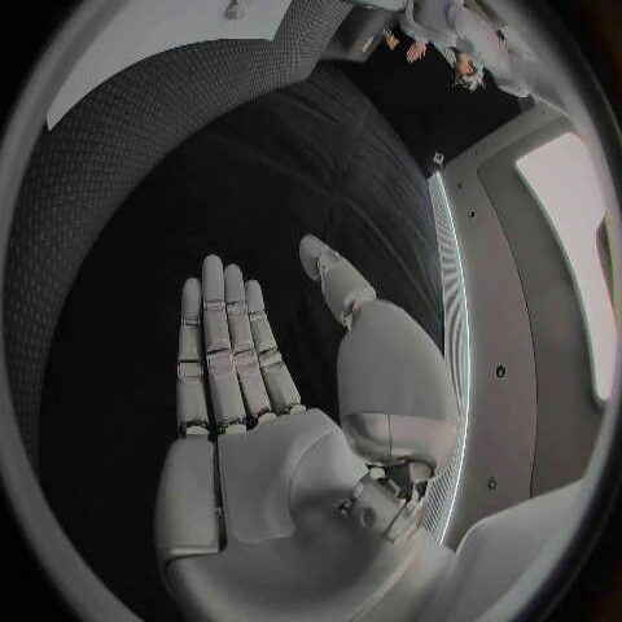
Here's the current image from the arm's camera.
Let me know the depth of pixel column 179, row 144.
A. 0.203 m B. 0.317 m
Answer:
A
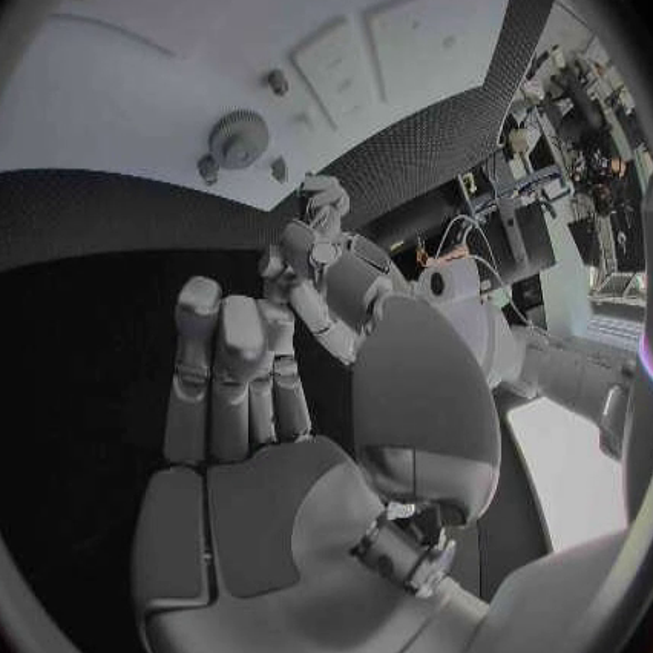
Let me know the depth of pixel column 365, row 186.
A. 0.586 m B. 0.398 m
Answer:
B
